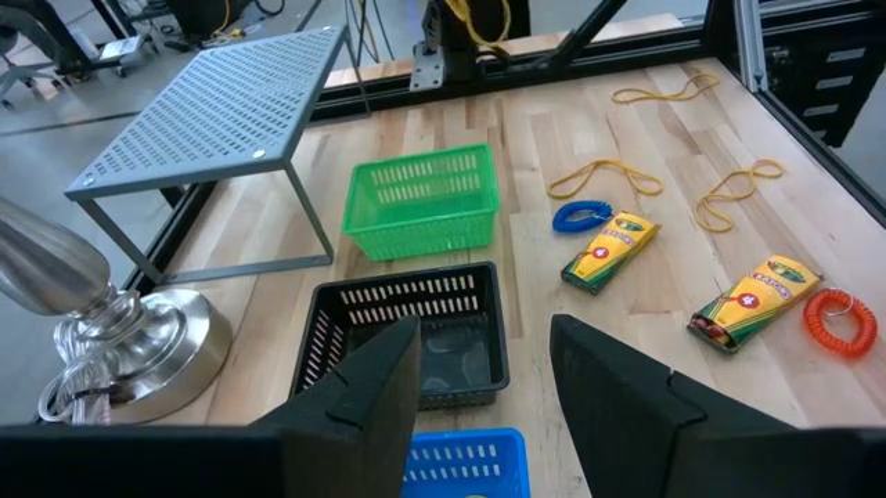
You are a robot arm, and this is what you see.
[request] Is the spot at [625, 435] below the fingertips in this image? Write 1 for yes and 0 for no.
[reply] 1
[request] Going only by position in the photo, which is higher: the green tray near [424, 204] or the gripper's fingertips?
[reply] the green tray near [424, 204]
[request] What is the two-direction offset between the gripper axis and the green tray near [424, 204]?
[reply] 3.8 cm left, then 6.7 cm down
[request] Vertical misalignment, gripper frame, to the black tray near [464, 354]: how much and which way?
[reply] 15.0 cm down
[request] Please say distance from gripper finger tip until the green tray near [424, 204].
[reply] roughly 41.4 cm
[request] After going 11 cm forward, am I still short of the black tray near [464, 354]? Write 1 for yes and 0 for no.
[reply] 1
